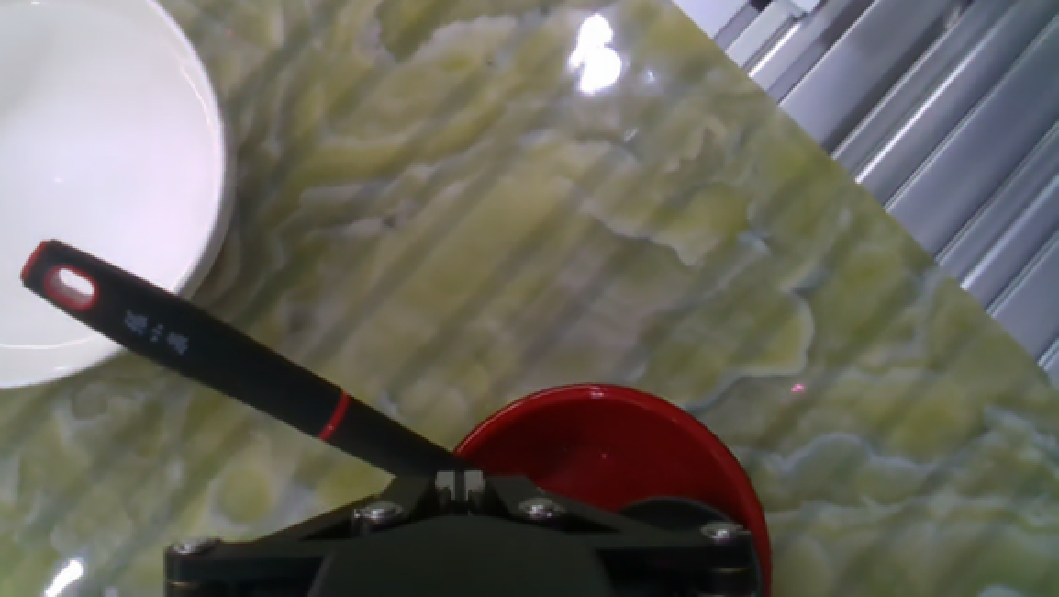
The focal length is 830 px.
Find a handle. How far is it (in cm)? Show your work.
Location: (127, 309)
Edges: (232, 395), (258, 342)
Span in pixels = sqrt((258 - 232)**2 + (395 - 342)**2) = 59 px
Physical span ~ 2.3 cm
Distance from the camera = focal length * physical span / span in pixels = 830 * 2.3 / 59 = 32.4 cm
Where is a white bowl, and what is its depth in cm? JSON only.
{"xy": [54, 122], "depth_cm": 39.9}
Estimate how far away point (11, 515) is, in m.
0.411
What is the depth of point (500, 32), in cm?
43.3
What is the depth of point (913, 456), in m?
0.436
